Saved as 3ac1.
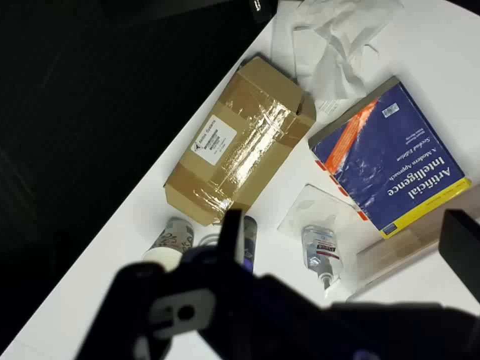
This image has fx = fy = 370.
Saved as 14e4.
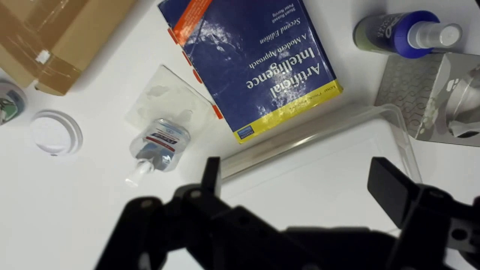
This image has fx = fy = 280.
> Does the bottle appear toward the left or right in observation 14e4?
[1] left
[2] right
[1] left
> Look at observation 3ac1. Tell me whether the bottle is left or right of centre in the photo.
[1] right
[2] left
[1] right
